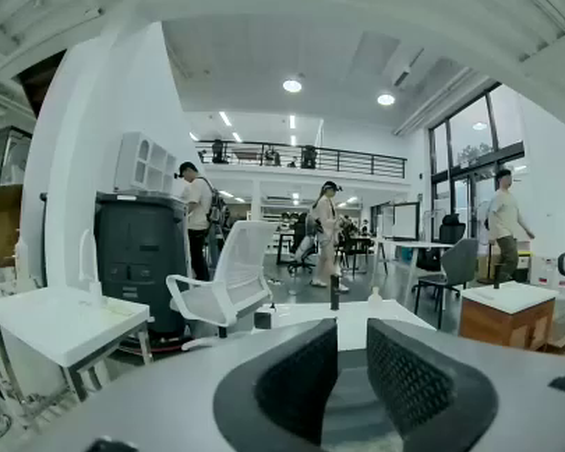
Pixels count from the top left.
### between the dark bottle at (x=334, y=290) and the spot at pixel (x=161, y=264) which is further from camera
The spot at pixel (x=161, y=264)

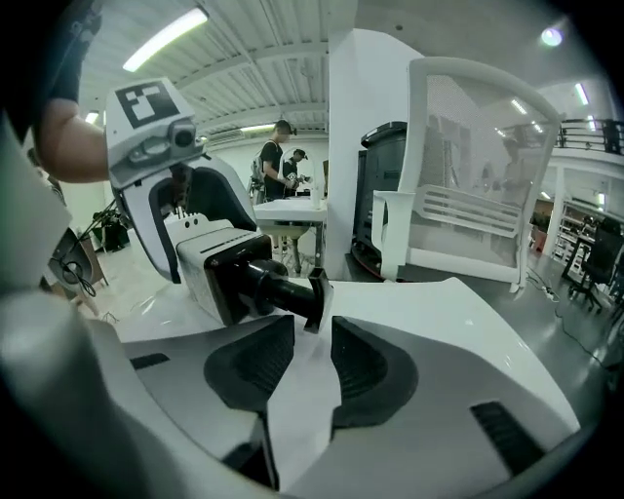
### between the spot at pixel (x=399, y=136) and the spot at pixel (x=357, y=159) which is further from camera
The spot at pixel (x=357, y=159)

